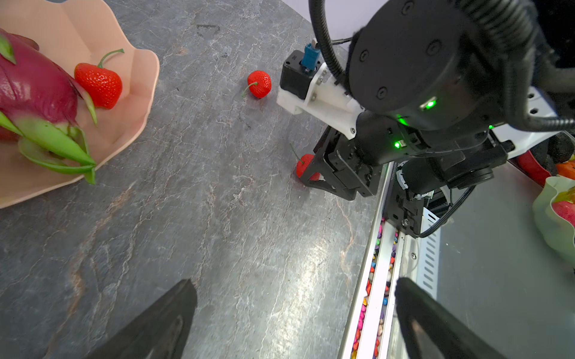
Give me the depth of the spot at <524, 260>. Measure in cm. Leave out the unit.
41.6
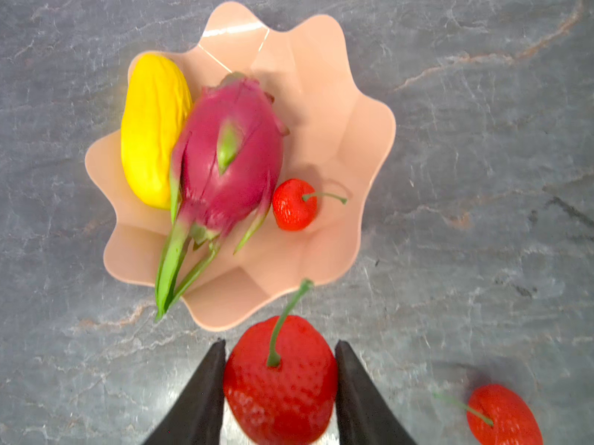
Give me the depth of the spot at <77, 182>. Measure in cm. Leave out the unit.
28.7
